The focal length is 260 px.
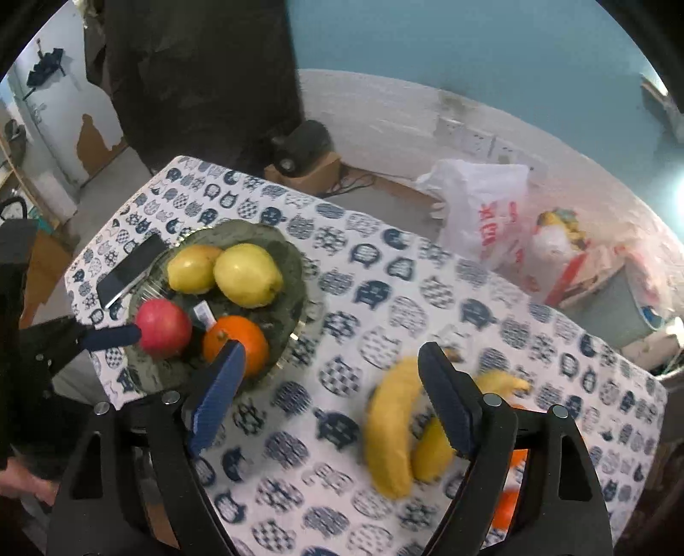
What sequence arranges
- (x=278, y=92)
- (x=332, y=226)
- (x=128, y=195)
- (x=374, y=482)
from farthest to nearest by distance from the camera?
(x=128, y=195)
(x=278, y=92)
(x=332, y=226)
(x=374, y=482)

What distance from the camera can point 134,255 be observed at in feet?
1.217

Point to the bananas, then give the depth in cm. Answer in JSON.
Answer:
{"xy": [390, 428], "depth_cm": 18.5}

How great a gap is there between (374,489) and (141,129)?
95.9 centimetres

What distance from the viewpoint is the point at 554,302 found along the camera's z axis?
536 millimetres

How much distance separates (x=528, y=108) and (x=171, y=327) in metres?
0.827

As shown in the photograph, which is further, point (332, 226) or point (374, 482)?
point (332, 226)

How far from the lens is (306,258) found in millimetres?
333

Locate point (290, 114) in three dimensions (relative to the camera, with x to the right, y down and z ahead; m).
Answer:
(-0.143, -0.583, 0.808)

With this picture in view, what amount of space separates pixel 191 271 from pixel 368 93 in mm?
729

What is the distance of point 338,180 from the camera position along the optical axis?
0.963 meters

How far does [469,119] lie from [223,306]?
28.61 inches

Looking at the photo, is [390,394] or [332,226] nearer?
[390,394]

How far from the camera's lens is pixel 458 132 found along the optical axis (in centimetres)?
59.6

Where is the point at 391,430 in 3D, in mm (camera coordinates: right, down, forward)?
(49, 124, 184)

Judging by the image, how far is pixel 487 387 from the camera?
7.88 inches

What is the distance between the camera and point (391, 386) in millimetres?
207

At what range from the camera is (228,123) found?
64.0cm
